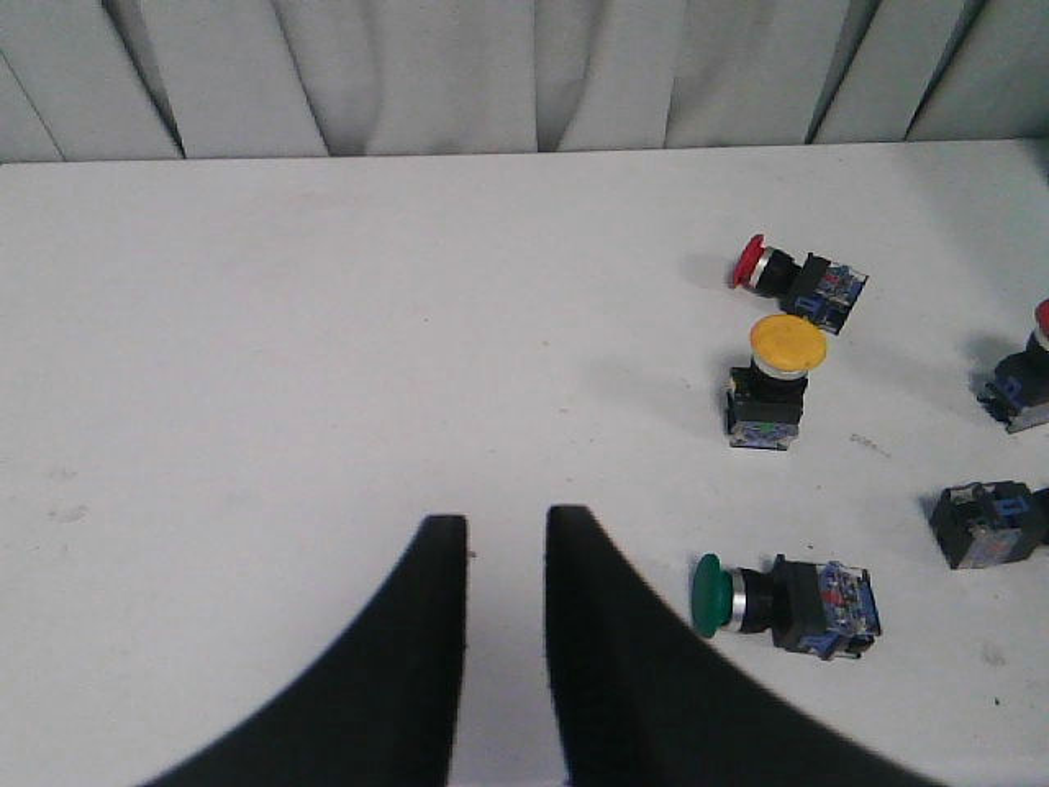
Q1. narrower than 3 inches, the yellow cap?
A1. Yep.

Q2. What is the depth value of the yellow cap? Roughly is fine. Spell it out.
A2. Sixteen inches.

